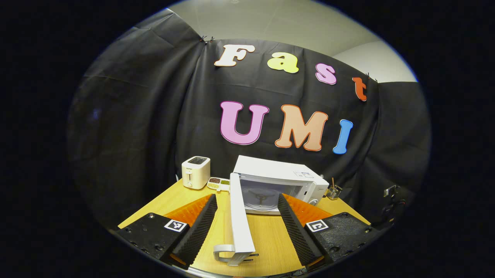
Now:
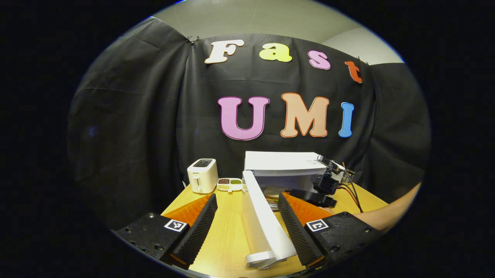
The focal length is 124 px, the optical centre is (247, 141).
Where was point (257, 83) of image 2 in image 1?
[260, 91]
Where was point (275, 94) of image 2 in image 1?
[276, 104]
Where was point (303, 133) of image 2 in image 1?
[297, 145]
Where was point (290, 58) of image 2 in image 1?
[296, 69]
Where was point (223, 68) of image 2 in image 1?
[230, 72]
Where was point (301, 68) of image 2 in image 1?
[306, 81]
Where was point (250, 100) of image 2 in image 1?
[250, 107]
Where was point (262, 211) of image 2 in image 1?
[237, 211]
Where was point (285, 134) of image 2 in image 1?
[280, 144]
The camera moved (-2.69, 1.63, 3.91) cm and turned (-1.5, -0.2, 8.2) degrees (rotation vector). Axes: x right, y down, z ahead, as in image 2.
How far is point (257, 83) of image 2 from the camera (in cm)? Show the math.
Match in image 1: (260, 91)
Lens distortion: too large to triangulate
Depth: about 70.0 cm
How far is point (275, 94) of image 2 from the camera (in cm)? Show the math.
Match in image 1: (276, 104)
Lens distortion: too large to triangulate
Depth: about 69.9 cm
